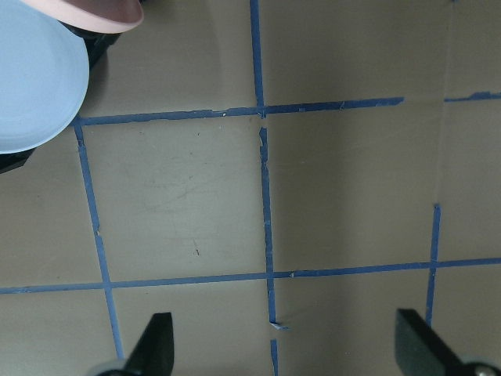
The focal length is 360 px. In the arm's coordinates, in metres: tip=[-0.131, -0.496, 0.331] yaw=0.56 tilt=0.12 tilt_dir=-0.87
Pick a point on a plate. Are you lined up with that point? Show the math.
Plate: pixel (44, 59)
Going straight down, the gripper lands at: (258, 172)
Offset right in the picture ≈ -0.260 m
Offset up in the picture ≈ 0.150 m
Picture right, in the arm's axes = (cos(yaw), sin(yaw)) = (cos(0.56), sin(0.56)) = (0.847, 0.531)
Picture up, in the arm's axes = (-sin(yaw), cos(yaw)) = (-0.531, 0.847)
Move = offset right * picture right + offset up * picture up = -0.260 * (0.847, 0.531) + 0.150 * (-0.531, 0.847) = (-0.300, -0.011) m
Goal = tip + move = (-0.131, -0.496) + (-0.300, -0.011) = (-0.431, -0.507) m
Length of the move = sqrt((-0.300)^2 + (-0.011)^2) = 0.300 m
Lined up (within 0.02 m)? 0.300 >= 0.02, so no
